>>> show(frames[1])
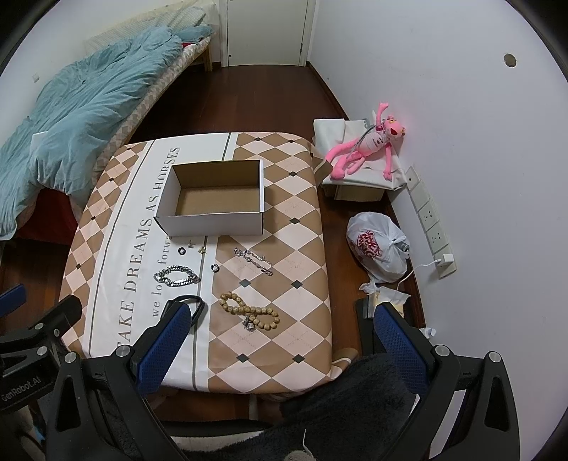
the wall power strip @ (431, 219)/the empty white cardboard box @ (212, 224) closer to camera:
The empty white cardboard box
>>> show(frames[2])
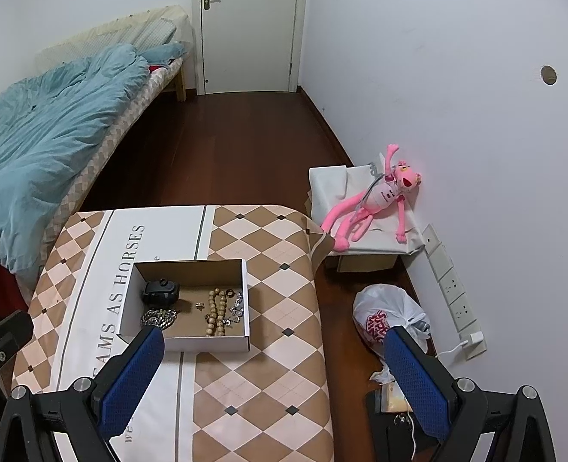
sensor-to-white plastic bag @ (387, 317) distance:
70.4 cm
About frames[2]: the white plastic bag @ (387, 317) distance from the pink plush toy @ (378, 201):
40.2 cm
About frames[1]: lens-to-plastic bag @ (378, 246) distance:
70.0 cm
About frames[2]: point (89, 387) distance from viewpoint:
5.5 cm
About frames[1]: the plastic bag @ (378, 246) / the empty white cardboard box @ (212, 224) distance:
57.0 cm
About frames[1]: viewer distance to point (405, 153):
75.5 cm
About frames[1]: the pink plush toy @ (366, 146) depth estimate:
83.5 cm
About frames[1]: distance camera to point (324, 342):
31.4 cm
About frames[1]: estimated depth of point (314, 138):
99.3 cm
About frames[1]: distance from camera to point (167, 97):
141.9 cm
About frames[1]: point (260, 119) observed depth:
128.0 cm
